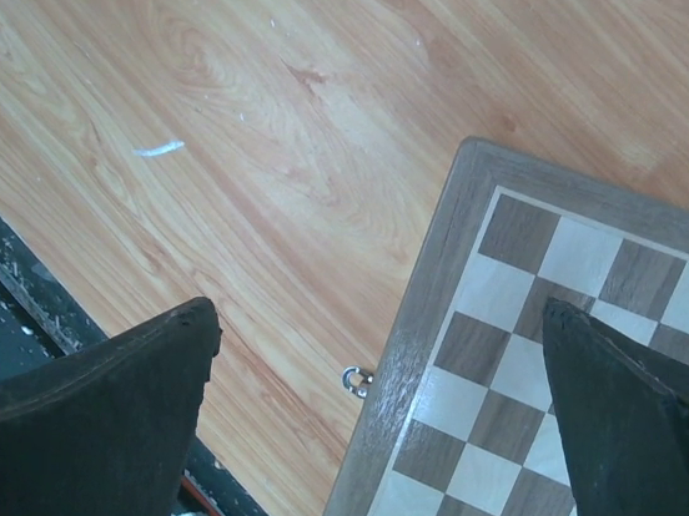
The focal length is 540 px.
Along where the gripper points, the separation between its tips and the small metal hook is two inches.
